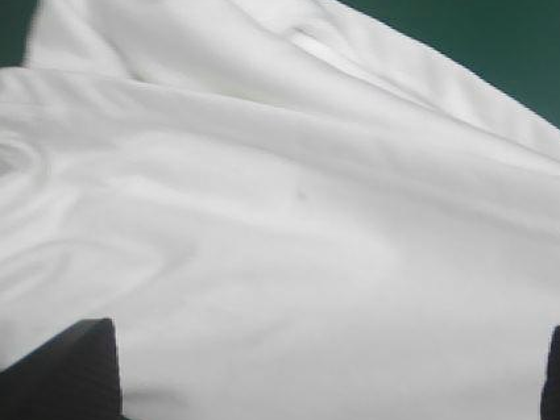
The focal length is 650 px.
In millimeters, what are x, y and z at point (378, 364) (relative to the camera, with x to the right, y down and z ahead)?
(38, 59, 248)

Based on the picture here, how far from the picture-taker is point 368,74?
0.27m

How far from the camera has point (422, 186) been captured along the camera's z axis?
24.9 cm

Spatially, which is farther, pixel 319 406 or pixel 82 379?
pixel 319 406

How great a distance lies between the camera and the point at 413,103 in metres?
0.26

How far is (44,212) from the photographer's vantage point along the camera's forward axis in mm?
300

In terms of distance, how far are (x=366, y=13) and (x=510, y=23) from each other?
6.0 centimetres

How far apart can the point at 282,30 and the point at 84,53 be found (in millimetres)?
98

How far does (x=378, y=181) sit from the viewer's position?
10.09 inches

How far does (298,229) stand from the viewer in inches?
10.63

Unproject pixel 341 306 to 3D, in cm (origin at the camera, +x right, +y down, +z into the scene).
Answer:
(2.5, 3.8, 25.7)

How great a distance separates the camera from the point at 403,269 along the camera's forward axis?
0.820 feet

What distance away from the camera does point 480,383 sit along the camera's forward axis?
23.3 centimetres

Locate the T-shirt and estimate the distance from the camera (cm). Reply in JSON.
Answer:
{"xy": [302, 269], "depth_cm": 26.6}

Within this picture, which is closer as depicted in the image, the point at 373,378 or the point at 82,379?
the point at 82,379

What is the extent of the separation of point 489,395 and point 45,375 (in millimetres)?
178
